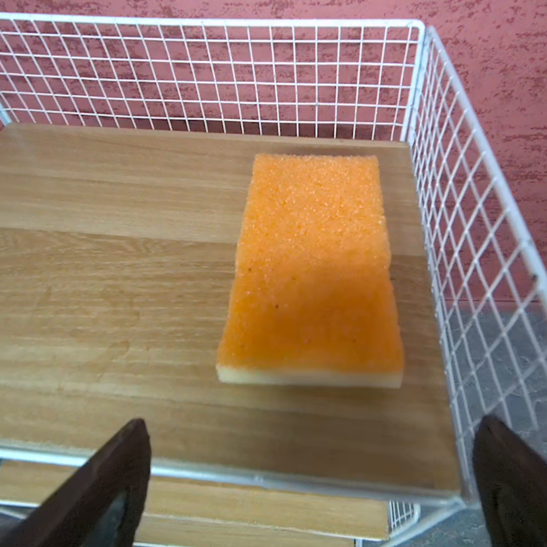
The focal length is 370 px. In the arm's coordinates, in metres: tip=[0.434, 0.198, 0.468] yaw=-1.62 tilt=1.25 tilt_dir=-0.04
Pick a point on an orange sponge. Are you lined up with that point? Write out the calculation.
Orange sponge: pixel (310, 320)
Where the gripper would land if lowered vertically: (307, 482)
Gap right in the picture ≈ 0.002 m
Gap up in the picture ≈ 0.045 m
Picture right, in the arm's axes = (cos(yaw), sin(yaw)) = (cos(-1.62), sin(-1.62)) = (-0.049, -0.999)
Picture up, in the arm's axes = (-sin(yaw), cos(yaw)) = (0.999, -0.049)
Move = gap right · picture right + gap up · picture up = 0.002 · (-0.049, -0.999) + 0.045 · (0.999, -0.049) = (0.045, -0.004) m
Target = tip + move = (0.434, 0.198) + (0.045, -0.004) = (0.479, 0.194) m
Length of the move = √(0.045² + (-0.004)²) = 0.045 m
Lined up (within 0.02 m)? 0.045 ≥ 0.02, so no
